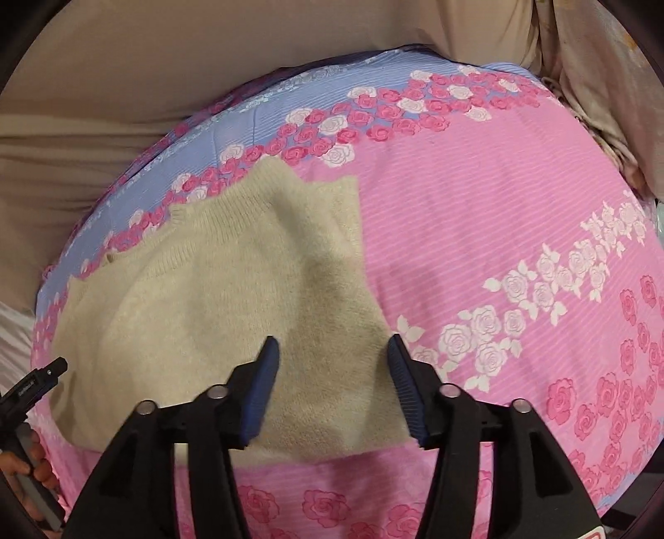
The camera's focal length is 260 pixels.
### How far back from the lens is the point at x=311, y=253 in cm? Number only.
17.3

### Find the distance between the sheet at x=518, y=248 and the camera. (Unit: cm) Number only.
17.2

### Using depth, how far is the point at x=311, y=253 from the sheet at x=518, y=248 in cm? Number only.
16.9

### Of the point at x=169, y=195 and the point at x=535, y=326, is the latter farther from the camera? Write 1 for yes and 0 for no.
0

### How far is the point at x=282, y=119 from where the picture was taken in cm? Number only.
29.9

